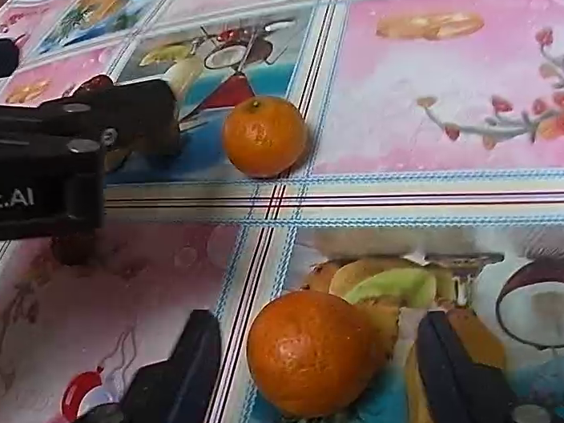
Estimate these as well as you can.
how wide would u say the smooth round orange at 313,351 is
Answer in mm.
roughly 34 mm
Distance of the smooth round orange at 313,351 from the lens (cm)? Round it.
roughly 11 cm
